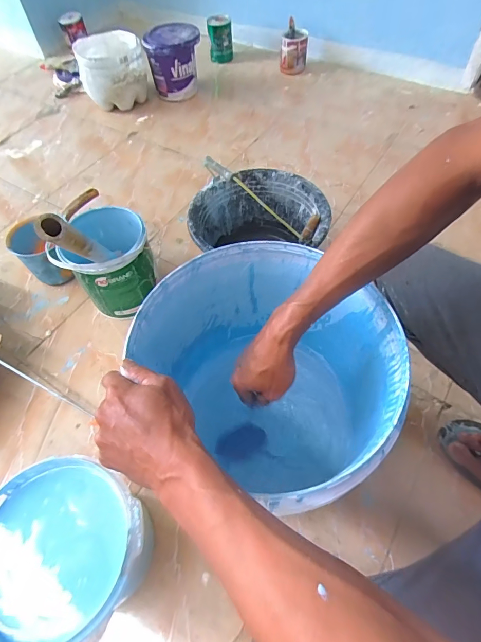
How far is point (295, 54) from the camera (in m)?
1.359
